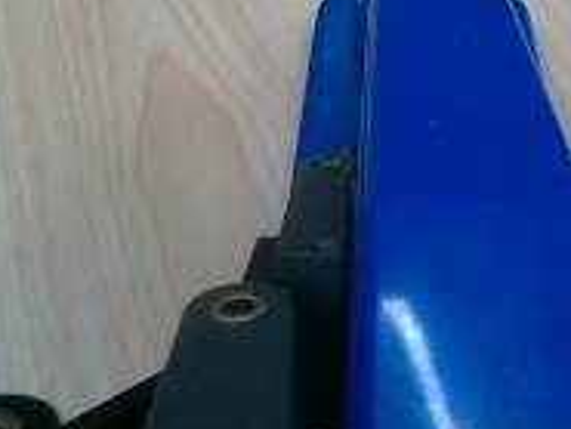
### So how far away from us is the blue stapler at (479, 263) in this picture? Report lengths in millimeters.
70 mm

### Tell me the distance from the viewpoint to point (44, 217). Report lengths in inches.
5.6 in

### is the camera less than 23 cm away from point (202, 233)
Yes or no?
yes

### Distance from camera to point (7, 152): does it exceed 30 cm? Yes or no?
no

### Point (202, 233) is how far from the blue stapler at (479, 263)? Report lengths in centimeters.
7.8 cm

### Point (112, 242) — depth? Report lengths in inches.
5.5 in

